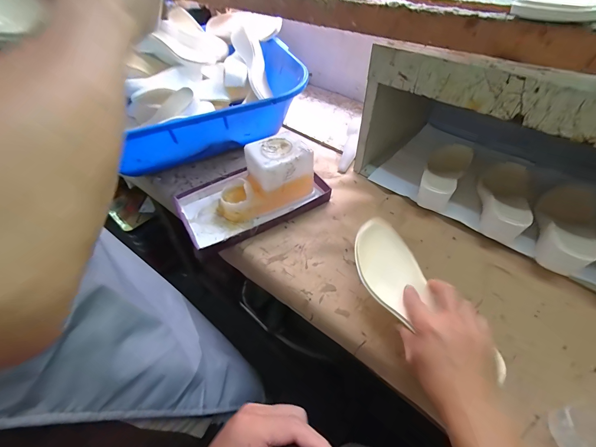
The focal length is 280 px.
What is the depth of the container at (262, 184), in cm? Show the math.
Opposite edges: (219, 200), (313, 165)
Real size ≈ 21.8 cm
Size in the image = √((313 - 219)² + (200 - 165)²) = 100 px
Depth = focal length × real size / size in the image = 280 × 21.8 / 100 = 61.0 cm
